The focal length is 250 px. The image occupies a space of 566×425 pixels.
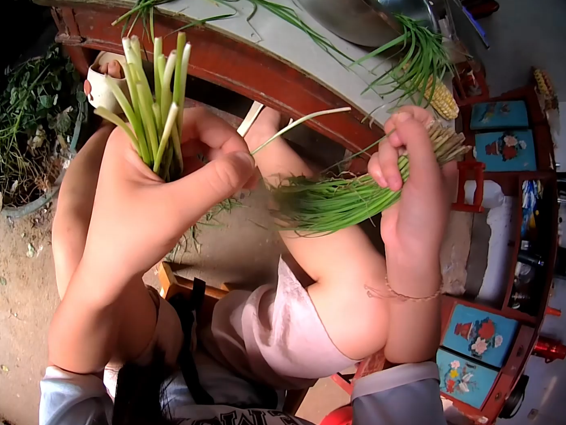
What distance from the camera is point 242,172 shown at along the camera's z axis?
0.361ft

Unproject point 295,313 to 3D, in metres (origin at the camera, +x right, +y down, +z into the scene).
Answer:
(0.018, 0.132, 0.308)

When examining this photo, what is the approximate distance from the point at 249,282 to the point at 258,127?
1.849ft

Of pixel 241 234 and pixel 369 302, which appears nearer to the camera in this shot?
pixel 369 302

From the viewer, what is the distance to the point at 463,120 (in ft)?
6.659

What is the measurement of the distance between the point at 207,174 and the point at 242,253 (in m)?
0.748

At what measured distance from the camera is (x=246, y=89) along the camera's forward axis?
13.81 inches

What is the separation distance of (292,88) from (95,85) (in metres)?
0.361

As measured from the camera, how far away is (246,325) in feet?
1.120

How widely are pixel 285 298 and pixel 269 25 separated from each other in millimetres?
399

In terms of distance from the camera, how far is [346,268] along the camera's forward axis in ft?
0.969

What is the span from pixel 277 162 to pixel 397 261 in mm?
307

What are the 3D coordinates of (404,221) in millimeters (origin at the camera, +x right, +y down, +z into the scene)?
(83, 5, 156)

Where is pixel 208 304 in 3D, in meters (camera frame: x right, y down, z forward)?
(-0.165, 0.205, 0.512)

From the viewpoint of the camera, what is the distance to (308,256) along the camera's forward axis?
1.165 ft

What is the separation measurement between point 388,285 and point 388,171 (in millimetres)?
110

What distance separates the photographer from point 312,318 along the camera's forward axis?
296 millimetres

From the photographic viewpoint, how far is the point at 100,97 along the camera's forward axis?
33.5cm

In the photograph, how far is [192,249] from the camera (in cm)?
75.1
